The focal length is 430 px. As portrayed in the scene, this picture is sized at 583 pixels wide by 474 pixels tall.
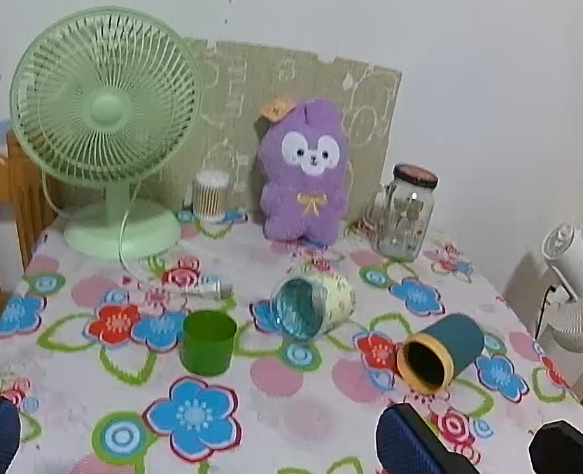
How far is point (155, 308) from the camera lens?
1.528 feet

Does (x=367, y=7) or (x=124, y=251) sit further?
(x=367, y=7)

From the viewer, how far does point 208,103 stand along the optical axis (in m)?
0.65

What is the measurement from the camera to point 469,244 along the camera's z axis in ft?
2.96

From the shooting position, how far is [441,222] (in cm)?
85.6

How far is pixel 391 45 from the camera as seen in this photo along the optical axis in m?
0.67

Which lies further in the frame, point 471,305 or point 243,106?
point 243,106

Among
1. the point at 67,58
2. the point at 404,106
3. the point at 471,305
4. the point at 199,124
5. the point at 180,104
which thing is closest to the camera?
the point at 67,58

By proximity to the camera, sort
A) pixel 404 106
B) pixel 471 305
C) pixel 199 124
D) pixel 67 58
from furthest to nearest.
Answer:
pixel 404 106, pixel 199 124, pixel 471 305, pixel 67 58

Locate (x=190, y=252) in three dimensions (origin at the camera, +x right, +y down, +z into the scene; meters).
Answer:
(-0.141, 0.021, 0.592)

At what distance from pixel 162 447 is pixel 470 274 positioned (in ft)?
1.90

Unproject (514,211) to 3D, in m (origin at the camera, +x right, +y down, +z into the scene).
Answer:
(0.516, -0.067, 0.895)

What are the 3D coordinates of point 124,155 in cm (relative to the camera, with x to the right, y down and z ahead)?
(-18.3, -9.4, 45.0)

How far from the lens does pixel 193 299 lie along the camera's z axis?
0.49 metres

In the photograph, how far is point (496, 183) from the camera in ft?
2.78

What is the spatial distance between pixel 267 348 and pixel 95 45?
0.37 meters

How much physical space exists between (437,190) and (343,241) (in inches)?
10.03

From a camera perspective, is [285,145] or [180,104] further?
[285,145]

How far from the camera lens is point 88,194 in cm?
65.6

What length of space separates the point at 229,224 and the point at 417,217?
0.980 ft

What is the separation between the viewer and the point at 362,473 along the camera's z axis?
1.063 feet

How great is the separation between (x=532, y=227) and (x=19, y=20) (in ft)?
3.66

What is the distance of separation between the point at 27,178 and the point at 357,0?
601 mm
